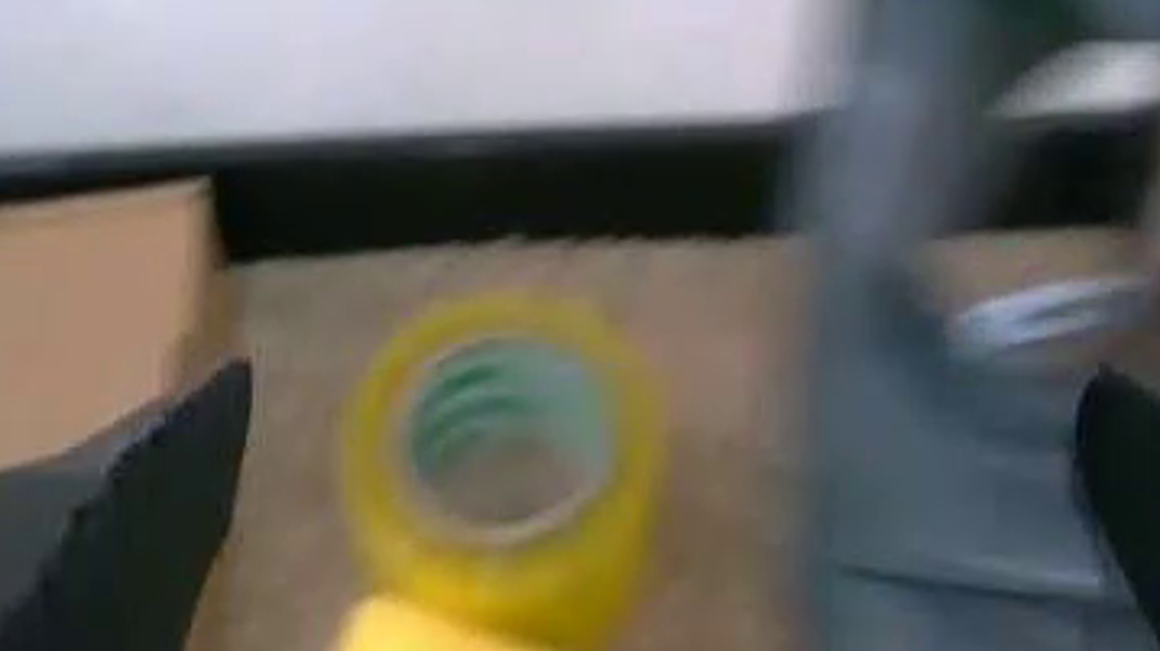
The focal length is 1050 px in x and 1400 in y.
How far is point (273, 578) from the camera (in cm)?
42.7
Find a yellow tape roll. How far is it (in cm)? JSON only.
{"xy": [503, 442], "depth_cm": 45.5}
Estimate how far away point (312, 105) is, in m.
0.489
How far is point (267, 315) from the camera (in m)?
0.508
